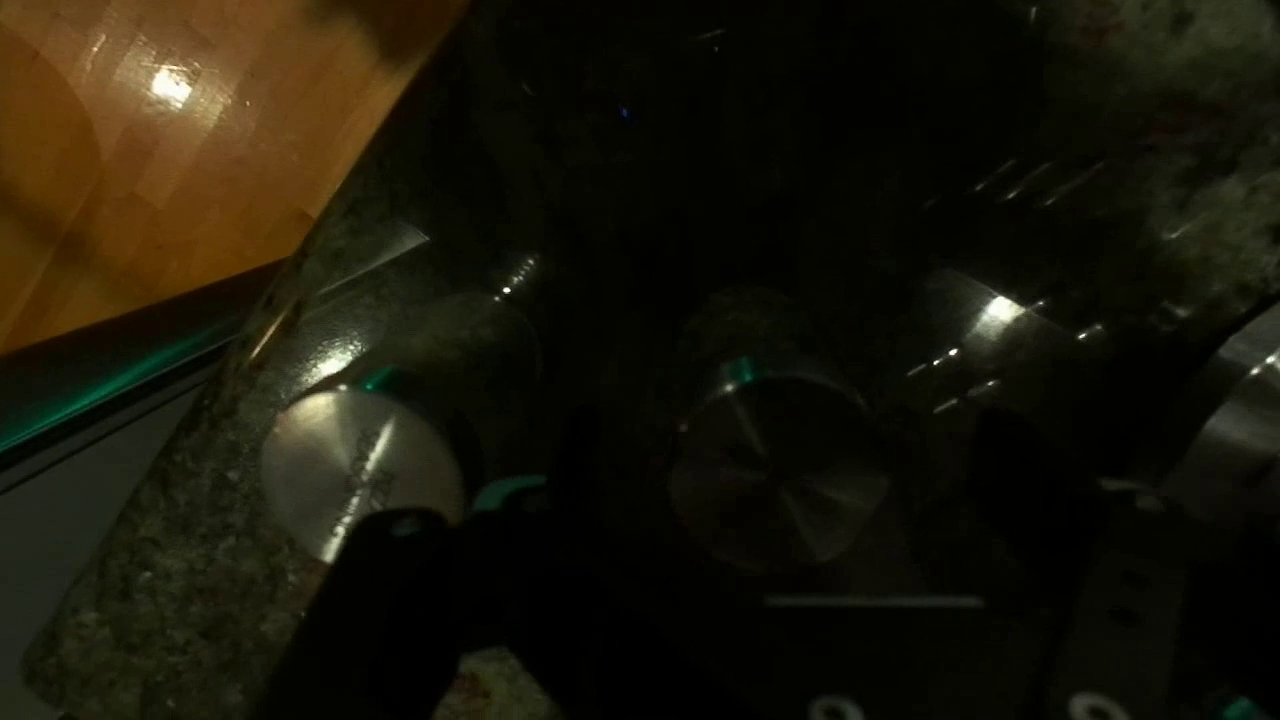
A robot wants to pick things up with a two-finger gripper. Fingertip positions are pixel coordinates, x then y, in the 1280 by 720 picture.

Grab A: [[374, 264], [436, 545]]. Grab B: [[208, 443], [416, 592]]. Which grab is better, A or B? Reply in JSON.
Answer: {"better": "A", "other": "slips"}

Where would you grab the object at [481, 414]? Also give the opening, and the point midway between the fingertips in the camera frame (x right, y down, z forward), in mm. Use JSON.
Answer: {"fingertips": [[307, 329], [510, 505]], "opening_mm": 64, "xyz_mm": [-57, 14, 178]}

